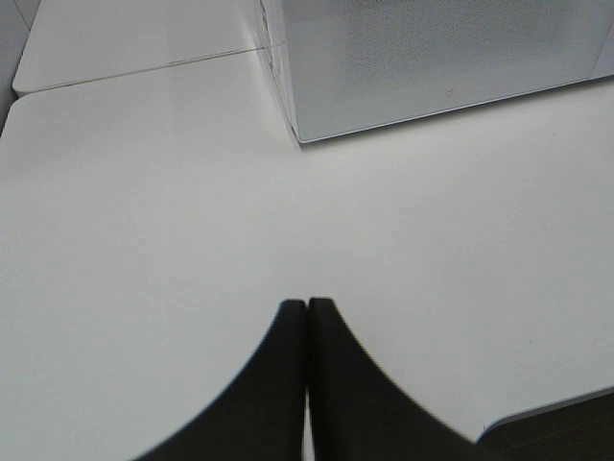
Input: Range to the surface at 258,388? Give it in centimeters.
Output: That's 7.7 cm.
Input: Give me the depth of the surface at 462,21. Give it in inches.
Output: Looks like 18.7 in.
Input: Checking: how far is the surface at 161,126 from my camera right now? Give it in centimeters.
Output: It's about 61.8 cm away.
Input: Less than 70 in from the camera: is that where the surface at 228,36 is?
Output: yes
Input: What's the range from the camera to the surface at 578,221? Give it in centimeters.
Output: About 45.4 cm from the camera.
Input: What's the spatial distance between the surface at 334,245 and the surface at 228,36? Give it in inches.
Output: That's roughly 17.9 in.
